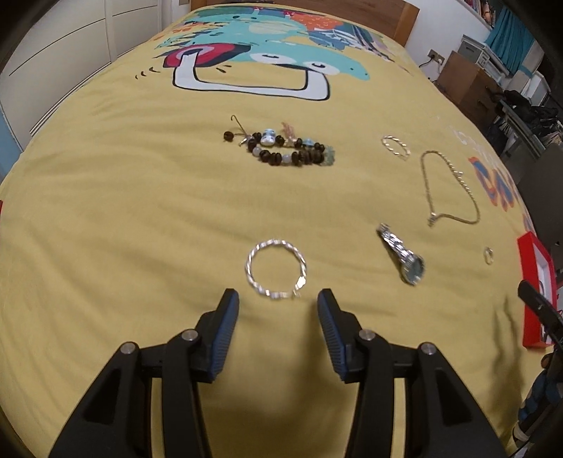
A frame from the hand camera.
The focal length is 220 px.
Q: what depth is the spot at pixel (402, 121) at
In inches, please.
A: ~9.9 inches.
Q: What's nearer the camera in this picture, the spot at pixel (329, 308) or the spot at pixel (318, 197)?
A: The spot at pixel (329, 308).
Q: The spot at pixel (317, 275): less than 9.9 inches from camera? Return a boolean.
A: True
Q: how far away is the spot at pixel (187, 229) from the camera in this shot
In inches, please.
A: ~5.5 inches.
